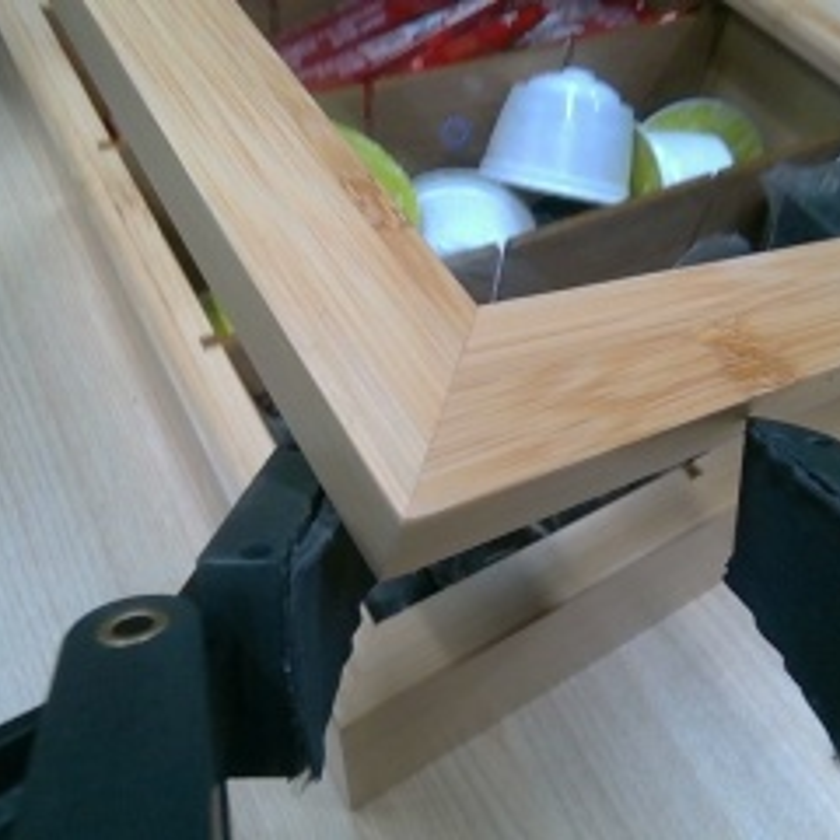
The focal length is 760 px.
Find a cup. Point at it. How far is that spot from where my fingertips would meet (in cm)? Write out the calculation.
Where the fingertips would meet: at (545, 464), depth ≈ 11.2 cm
Cup: at (565, 124), depth ≈ 21.6 cm
Ahead = object depth - fingertip depth = 21.6 - 11.2 = 10.4 cm
Right of the fingertips ≈ 1.4 cm
Down from the fingertips ≈ -9.1 cm
Distance = √(ahead² + right² + down²) = √(10.4² + 1.4² + (-9.1)²) = 13.9 cm
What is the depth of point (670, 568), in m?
0.159
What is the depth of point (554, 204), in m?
0.218
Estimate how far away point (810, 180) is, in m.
0.207
